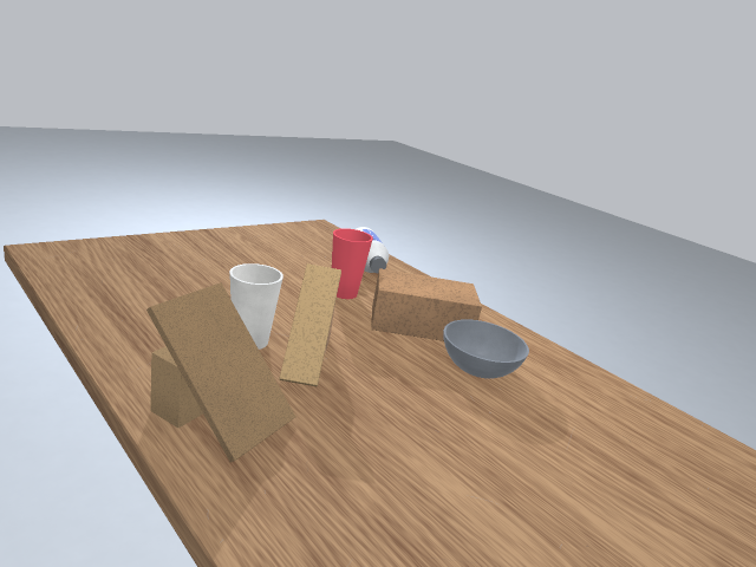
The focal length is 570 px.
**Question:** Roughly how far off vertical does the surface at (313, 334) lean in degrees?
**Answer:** 47°

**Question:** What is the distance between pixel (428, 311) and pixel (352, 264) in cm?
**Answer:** 16 centimeters

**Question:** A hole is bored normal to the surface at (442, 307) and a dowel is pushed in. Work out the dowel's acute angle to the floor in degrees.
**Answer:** 0°

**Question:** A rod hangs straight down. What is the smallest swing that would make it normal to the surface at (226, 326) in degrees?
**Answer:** 44°

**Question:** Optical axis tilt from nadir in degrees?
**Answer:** 68°

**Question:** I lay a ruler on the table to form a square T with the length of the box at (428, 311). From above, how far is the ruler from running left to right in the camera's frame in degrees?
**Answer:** 87°

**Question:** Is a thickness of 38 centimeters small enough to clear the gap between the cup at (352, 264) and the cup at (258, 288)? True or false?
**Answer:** false

